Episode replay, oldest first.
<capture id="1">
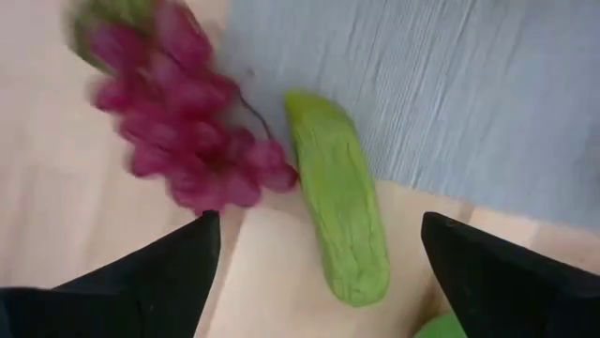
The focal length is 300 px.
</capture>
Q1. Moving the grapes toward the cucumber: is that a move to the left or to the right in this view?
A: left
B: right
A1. B

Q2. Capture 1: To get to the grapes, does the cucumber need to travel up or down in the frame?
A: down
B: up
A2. B

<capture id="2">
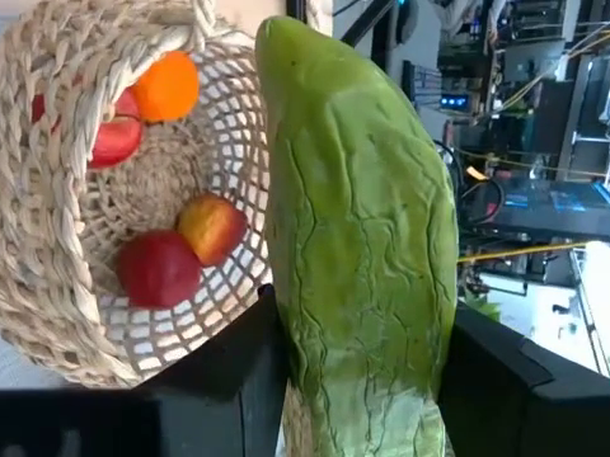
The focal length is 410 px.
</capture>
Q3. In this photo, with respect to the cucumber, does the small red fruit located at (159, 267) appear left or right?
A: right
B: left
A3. B

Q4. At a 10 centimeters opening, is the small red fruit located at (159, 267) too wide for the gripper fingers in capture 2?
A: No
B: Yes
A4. A

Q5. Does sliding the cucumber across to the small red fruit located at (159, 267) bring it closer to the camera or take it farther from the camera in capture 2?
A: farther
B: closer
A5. A

